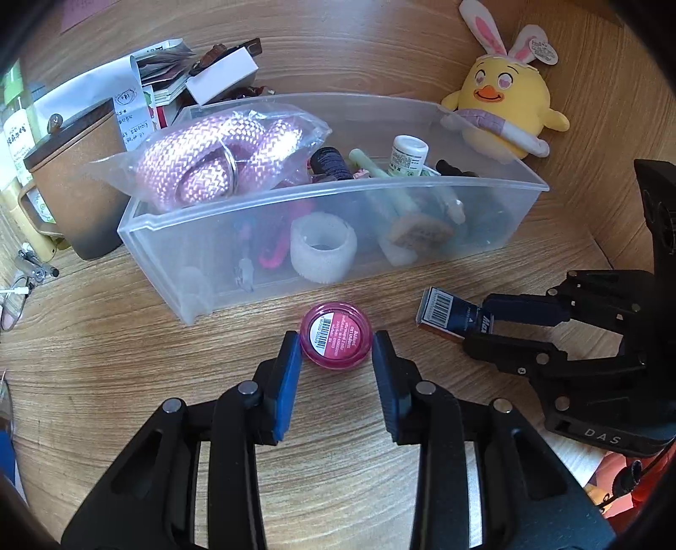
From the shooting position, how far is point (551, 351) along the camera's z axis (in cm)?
9.1

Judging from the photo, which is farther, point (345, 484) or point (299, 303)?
point (299, 303)

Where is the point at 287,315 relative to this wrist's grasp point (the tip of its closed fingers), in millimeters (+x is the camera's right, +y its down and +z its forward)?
(-28, -11, 13)

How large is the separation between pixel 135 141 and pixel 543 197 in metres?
0.51

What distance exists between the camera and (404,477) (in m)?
0.09

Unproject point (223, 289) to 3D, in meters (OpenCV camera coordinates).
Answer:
(-0.059, 0.008, 0.124)

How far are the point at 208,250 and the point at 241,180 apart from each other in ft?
0.12

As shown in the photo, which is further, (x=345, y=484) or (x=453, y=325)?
(x=453, y=325)

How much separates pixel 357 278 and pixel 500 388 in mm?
114

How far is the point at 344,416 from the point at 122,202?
0.711 ft

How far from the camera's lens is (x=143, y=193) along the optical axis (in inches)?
2.77

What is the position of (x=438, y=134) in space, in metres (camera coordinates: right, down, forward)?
(0.109, -0.151, 0.238)

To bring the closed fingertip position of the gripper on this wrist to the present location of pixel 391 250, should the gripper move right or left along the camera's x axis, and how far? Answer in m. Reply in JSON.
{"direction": "right", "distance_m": 0.030}

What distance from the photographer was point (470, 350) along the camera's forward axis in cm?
13.1

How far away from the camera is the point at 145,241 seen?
79 mm

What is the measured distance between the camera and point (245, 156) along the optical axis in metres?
0.07

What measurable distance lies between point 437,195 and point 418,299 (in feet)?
0.23

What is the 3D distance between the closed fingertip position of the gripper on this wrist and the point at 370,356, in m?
0.02

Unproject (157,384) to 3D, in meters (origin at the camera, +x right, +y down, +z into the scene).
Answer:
(-0.099, 0.060, 0.107)

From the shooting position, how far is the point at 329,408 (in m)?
0.11

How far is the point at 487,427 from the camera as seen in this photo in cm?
6.0

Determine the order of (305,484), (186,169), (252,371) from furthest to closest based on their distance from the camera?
(252,371) > (305,484) > (186,169)

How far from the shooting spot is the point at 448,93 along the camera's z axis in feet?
1.10

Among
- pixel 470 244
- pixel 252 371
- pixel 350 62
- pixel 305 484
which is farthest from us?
pixel 350 62

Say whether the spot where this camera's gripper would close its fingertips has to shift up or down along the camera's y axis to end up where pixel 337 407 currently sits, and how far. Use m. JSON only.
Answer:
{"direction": "down", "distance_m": 0.030}

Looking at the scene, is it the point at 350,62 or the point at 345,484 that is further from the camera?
the point at 350,62

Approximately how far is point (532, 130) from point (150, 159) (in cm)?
40.2
